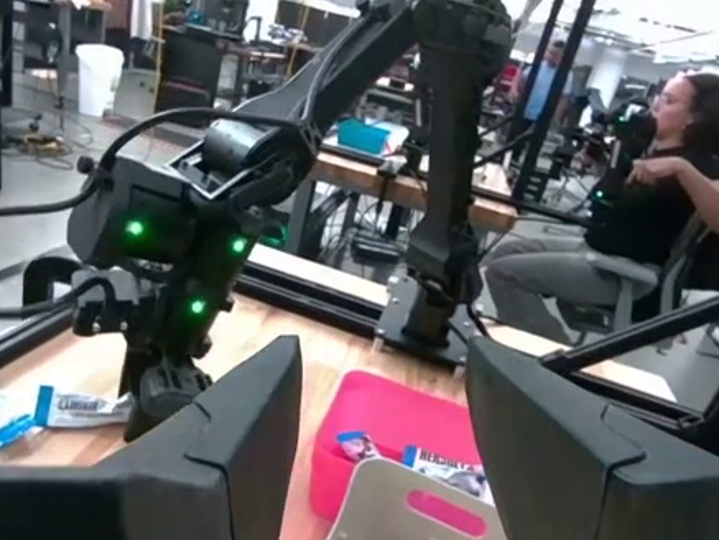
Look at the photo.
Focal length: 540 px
Input: Express the slim blue-and-white candy bar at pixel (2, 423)'s location in a fingertip-centered frame whose axes match the camera (x right, y down, z forward). Units: inches.
Output: (-10.8, 4.0, 12.0)
